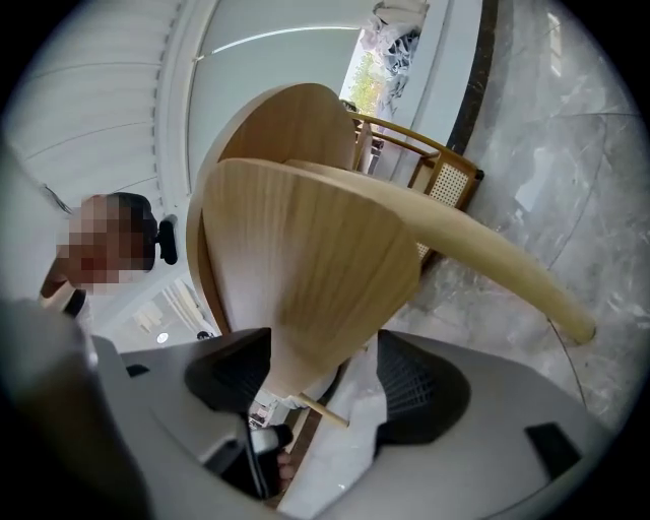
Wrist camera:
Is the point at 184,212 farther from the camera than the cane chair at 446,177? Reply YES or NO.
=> YES
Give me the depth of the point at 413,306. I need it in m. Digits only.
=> 0.623
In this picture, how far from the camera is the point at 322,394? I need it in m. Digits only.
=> 1.049
